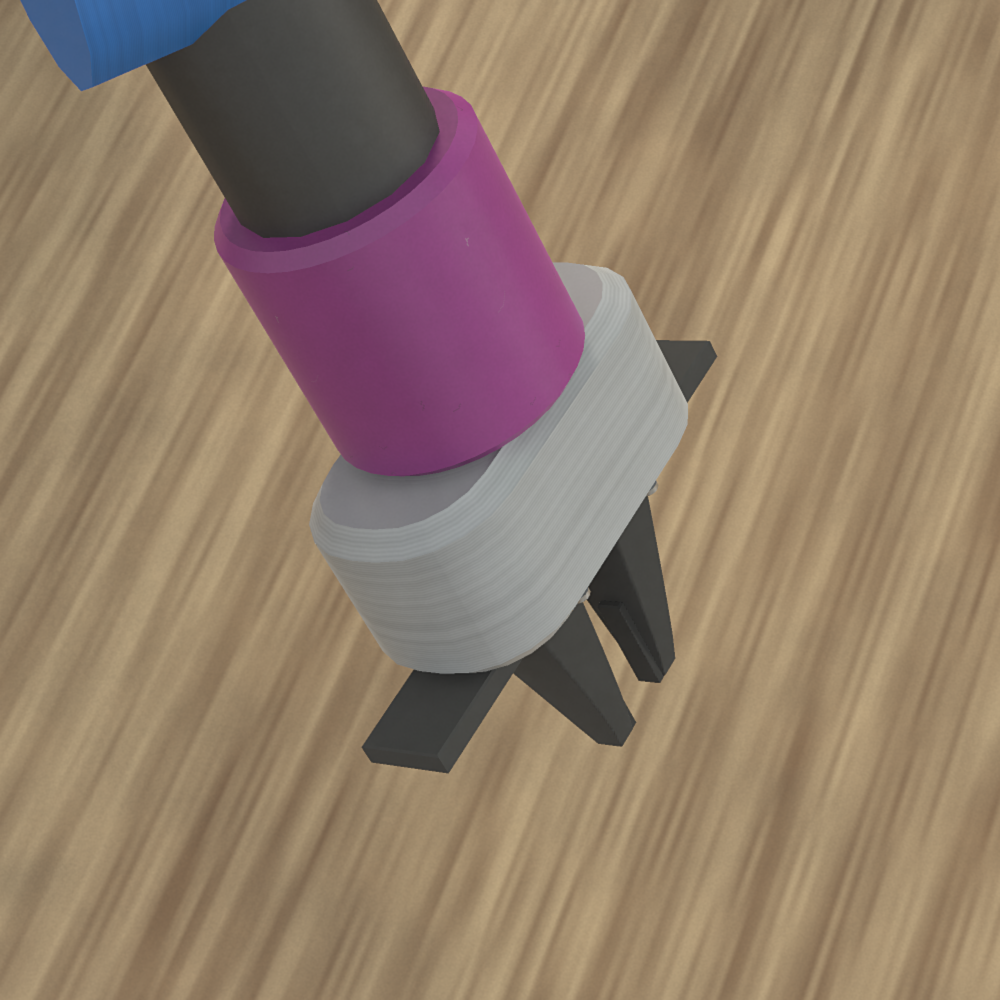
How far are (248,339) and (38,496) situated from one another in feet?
0.257

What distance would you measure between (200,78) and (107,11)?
0.032 m

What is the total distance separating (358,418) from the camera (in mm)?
565

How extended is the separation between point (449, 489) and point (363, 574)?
0.087ft

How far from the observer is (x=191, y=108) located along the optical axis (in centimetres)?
52.9

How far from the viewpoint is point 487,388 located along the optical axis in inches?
22.01

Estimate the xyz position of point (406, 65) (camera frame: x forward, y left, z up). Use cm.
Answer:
(54.4, 1.9, 8.7)

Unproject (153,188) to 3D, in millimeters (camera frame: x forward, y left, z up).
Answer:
(824, 106, 95)

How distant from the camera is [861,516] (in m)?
0.770

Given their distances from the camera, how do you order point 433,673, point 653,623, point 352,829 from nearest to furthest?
point 433,673
point 653,623
point 352,829

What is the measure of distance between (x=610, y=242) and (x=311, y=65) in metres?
0.303

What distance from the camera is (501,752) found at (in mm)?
734

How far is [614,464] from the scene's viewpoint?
23.38 inches

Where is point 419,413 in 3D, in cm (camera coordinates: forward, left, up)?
(55.9, 1.7, 1.8)

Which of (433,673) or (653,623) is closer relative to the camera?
(433,673)

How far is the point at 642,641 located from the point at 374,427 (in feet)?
0.366

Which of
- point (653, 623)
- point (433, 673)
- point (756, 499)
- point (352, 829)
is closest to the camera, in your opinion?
point (433, 673)

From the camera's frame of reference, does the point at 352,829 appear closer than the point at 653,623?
No

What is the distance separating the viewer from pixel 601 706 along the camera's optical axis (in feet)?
2.056

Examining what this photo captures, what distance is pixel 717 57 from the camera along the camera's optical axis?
2.786ft

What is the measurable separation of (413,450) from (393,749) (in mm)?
67

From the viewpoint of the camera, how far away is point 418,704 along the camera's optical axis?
591 millimetres
